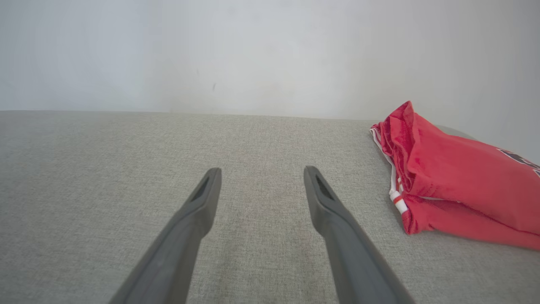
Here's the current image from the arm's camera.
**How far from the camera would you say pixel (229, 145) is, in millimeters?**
260 millimeters

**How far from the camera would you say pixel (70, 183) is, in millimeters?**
198 millimeters

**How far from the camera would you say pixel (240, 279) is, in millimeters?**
138 millimeters

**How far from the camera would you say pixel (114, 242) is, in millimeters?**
154 millimeters

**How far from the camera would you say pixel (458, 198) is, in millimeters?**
161 millimeters

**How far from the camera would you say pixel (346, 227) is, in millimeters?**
75 millimeters

